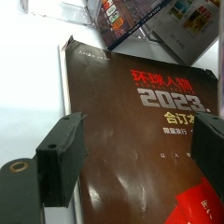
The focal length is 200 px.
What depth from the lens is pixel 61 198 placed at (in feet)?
0.232

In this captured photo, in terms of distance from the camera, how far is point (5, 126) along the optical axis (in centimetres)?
12.6

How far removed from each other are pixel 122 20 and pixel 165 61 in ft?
0.259

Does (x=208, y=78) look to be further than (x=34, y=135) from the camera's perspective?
Yes

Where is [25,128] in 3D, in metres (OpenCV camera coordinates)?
(-0.054, 0.010, 0.129)

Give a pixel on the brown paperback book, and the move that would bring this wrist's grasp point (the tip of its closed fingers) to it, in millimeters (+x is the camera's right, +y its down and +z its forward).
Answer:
(134,154), offset (0, 23, 29)

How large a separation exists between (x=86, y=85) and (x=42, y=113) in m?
0.045

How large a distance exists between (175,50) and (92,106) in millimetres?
174

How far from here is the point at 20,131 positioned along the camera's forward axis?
5.02 inches

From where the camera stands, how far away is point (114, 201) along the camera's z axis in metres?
0.114

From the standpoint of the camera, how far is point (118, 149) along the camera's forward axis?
0.139 metres

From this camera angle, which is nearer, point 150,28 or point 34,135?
point 34,135

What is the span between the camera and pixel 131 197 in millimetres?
120

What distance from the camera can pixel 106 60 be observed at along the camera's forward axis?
0.206 metres

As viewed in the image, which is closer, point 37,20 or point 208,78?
point 37,20

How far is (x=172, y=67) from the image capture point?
0.812ft

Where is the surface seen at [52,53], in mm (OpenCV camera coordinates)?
(-55, -54, 190)

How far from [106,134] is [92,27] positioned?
16.0 cm
